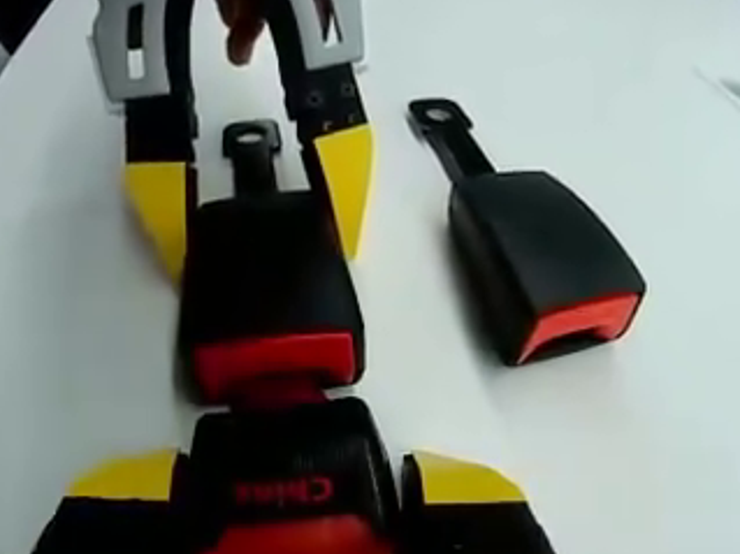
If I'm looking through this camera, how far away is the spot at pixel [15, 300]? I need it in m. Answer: It's roughly 0.165 m from the lens.
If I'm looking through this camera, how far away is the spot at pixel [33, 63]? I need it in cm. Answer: Estimated at 31.7 cm.
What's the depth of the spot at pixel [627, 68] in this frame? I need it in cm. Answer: That's 34.0 cm.
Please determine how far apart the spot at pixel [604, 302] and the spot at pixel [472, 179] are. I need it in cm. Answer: Just about 7.4 cm.
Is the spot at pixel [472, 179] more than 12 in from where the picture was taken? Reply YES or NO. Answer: NO
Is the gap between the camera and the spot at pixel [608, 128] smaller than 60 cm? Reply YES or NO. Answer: YES
